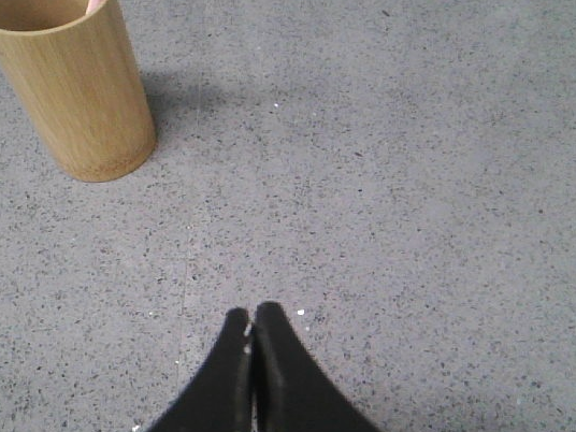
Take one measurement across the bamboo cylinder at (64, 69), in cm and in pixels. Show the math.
Real size ~ 7.5 cm
Opposite edges: (18, 96), (127, 35)
Size in the image = sqrt((127 - 18)**2 + (96 - 35)**2) = 125 px
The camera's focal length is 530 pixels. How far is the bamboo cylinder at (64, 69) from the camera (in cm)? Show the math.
Distance from the camera = focal length * real size / size in the image = 530 * 7.5 / 125 = 31.8 cm
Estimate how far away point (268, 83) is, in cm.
44.2
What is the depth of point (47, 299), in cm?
33.3
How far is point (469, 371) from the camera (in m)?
0.295
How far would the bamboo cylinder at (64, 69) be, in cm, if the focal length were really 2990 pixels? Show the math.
Distance from the camera = focal length * real size / size in the image = 2990 * 7.5 / 125 = 179.4 cm
